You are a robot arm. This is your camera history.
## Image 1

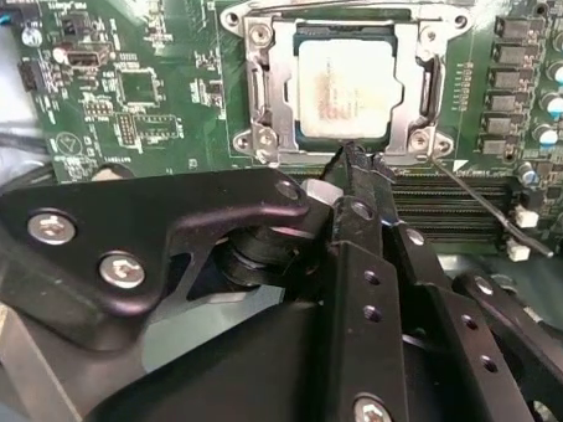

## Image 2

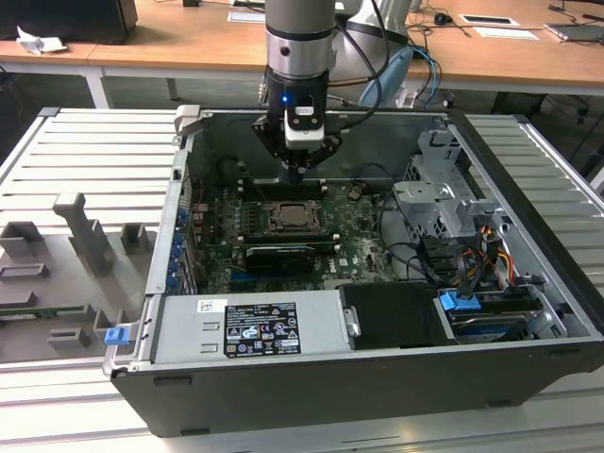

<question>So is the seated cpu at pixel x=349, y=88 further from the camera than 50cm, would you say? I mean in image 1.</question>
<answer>no</answer>
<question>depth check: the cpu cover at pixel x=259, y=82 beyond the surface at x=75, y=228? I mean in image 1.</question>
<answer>yes</answer>
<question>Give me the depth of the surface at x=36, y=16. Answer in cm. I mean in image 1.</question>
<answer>21.3</answer>
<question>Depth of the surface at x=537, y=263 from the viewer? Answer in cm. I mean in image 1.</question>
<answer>24.8</answer>
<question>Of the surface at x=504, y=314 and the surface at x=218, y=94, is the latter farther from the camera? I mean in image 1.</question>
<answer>yes</answer>
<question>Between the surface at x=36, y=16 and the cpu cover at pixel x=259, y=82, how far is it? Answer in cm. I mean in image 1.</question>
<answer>9.8</answer>
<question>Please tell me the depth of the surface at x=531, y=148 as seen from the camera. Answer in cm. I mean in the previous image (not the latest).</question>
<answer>22.0</answer>
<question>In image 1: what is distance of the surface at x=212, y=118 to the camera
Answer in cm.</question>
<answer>22.9</answer>
